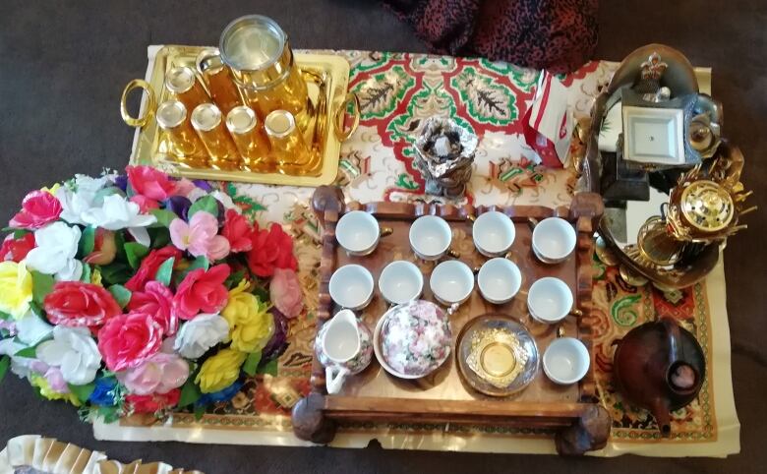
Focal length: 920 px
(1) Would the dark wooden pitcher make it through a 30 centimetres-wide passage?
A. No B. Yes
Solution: B
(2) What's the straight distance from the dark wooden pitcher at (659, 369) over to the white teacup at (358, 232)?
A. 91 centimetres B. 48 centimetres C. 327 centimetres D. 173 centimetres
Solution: B
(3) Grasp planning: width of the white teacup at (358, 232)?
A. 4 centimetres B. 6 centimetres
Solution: B
